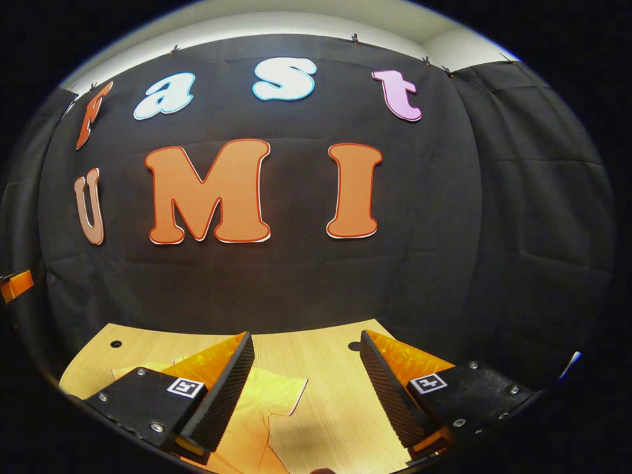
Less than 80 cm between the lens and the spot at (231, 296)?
yes

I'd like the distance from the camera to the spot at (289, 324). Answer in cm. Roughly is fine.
65 cm

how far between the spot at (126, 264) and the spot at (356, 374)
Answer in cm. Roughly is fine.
77 cm

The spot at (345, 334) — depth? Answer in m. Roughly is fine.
0.67 m

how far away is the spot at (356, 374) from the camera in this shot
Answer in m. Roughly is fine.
0.46 m

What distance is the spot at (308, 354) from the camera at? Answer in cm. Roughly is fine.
55 cm

